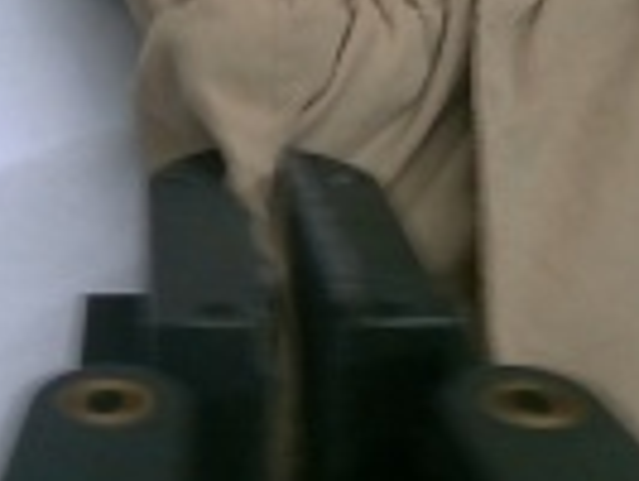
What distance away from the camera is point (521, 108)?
5.07 inches

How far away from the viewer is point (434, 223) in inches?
4.69

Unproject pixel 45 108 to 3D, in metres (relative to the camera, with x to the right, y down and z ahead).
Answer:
(-0.032, -0.015, 0.117)

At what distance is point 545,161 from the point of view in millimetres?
126

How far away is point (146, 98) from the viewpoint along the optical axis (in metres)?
0.10

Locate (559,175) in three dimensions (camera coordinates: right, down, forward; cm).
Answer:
(2.7, -0.7, 12.6)

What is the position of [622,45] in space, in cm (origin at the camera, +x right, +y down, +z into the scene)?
(3.8, -2.5, 14.3)

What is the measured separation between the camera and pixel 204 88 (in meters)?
0.10

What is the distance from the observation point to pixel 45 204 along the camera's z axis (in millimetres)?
112

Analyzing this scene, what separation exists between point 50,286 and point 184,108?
0.02 m

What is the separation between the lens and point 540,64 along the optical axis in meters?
0.13

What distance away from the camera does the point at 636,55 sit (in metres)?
0.14

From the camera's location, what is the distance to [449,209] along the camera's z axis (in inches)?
4.76
